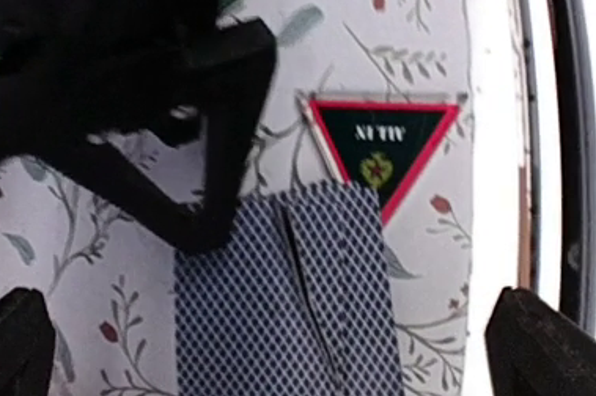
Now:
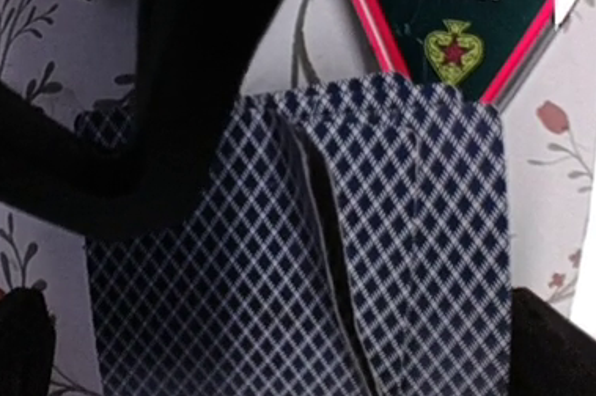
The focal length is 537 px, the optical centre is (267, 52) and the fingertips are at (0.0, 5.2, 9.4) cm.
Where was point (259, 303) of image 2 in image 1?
[267, 303]
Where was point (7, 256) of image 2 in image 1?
[116, 302]
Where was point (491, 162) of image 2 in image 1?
[375, 219]
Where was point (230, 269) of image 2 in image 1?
[252, 285]
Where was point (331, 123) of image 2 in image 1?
[302, 205]
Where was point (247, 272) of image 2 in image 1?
[261, 287]
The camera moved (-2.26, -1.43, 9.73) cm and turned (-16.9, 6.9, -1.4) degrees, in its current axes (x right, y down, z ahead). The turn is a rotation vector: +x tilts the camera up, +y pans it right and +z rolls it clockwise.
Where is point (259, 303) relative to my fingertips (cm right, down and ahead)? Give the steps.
Same point in image 1: (267, 303)
Lens distortion: noticeable, but triangulation still works here
Corrected for the turn = (267, 303) rotated by (16.9, -6.9, 1.4) degrees = (201, 129)
Parallax in y = 129 - 303 = -174 px
Pixels from centre = 129 - 52 = 77 px
Depth = (focal length * move down - pixels from centre * move ahead) / parallax = (537 * (-1.43) - 77 * 9.73) / (-174) = (-767.91 - 749.21) / (-174) = -1517.12 / (-174) = 8.7 cm
Right of the camera: about -0.1 cm
Down from the camera: about 4.4 cm
Offset = (right, down, depth) - fingertips = (-0.1, 4.4, 8.7) - (0.0, 5.2, 9.4) = (-0.1, -0.8, -0.7) cm
Between the fingers? yes
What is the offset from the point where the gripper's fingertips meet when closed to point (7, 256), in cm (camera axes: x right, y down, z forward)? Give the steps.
Same point in image 1: (116, 302)
Lens distortion: too large to triangulate
Depth: about 13.3 cm
Right of the camera: about -7.4 cm
Down from the camera: about 5.8 cm
Offset = (right, down, depth) - fingertips = (-7.4, 5.8, 13.3) - (0.0, 5.2, 9.4) = (-7.4, 0.6, 3.9) cm
Between the fingers? no
